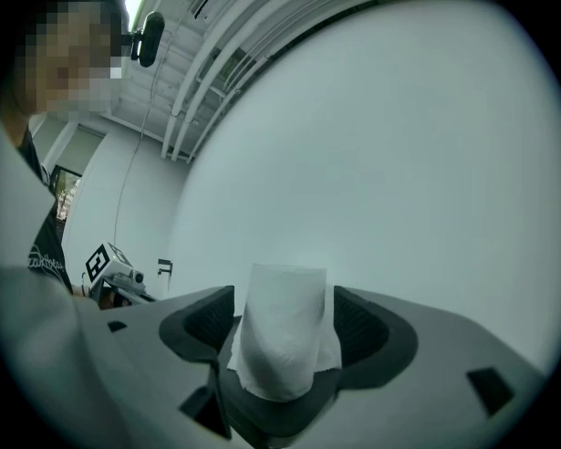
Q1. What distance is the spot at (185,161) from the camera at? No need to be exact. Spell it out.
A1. Two hundred centimetres.

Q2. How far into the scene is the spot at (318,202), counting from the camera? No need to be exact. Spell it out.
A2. Sixteen centimetres.

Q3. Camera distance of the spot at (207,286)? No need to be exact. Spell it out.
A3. Thirty-two centimetres.

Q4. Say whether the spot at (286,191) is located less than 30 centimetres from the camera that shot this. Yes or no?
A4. Yes.

